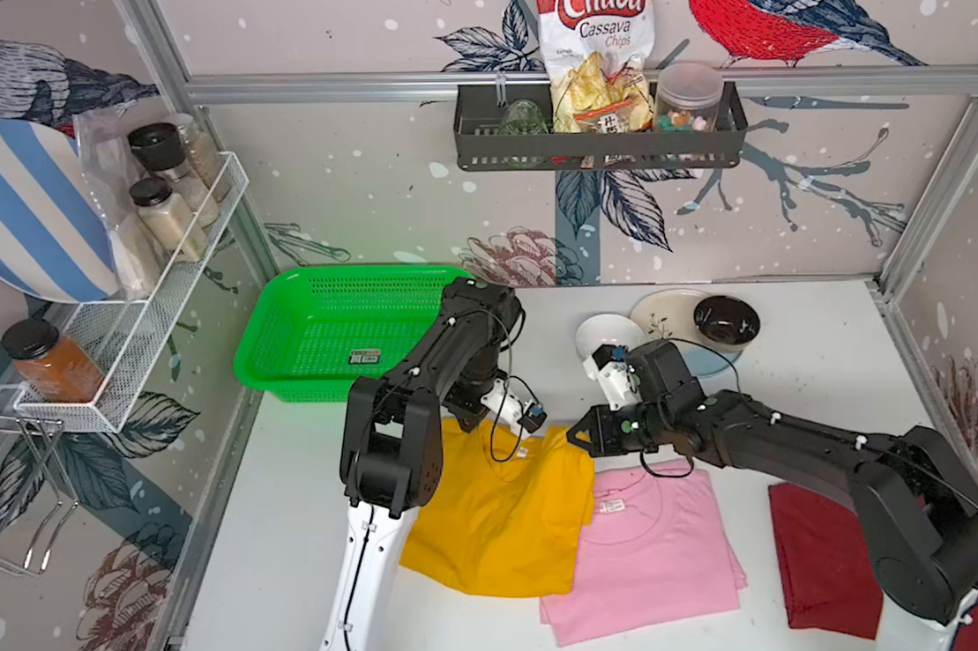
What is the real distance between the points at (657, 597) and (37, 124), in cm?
93.1
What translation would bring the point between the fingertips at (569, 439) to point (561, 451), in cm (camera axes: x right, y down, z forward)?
-1.1, 1.6, -0.6
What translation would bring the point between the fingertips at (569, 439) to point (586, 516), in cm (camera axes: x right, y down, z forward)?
2.3, 10.6, -1.6
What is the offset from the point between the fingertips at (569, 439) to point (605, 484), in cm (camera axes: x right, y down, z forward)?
5.6, 7.9, 6.0
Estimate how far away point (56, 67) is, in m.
0.744
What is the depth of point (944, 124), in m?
1.045
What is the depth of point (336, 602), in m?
0.659
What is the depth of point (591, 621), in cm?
83.5
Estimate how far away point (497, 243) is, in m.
1.216
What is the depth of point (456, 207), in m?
1.135
